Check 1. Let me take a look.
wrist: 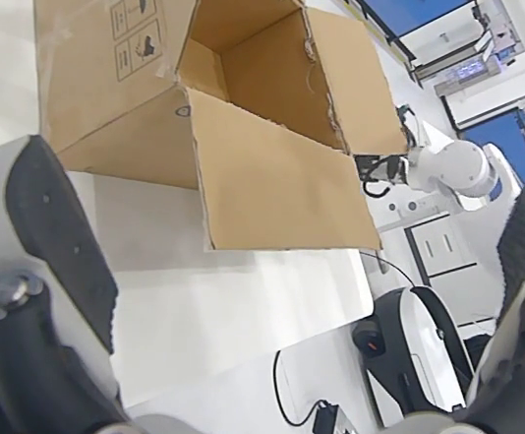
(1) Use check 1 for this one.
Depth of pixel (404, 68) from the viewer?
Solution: 231.6 in
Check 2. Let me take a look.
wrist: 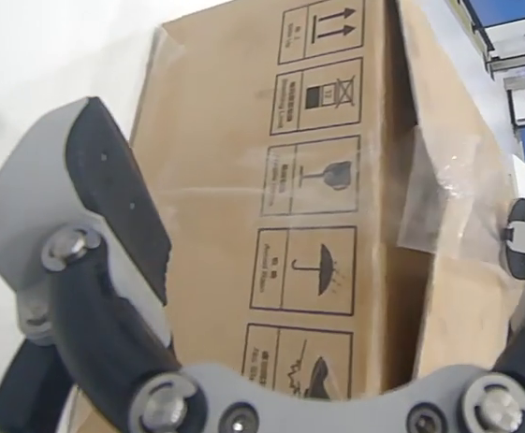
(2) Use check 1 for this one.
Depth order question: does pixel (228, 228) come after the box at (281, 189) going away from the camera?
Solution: no
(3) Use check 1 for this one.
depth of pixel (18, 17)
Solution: 16.9 in
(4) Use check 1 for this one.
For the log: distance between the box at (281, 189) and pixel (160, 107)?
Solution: 4.8 in
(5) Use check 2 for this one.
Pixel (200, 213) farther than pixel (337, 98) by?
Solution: 1.5 in
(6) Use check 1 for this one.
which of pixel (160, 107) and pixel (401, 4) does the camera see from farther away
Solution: pixel (401, 4)
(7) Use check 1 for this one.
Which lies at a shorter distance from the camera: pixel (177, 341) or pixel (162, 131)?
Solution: pixel (162, 131)
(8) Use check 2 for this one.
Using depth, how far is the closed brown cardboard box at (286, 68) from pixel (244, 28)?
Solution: 1.7 in
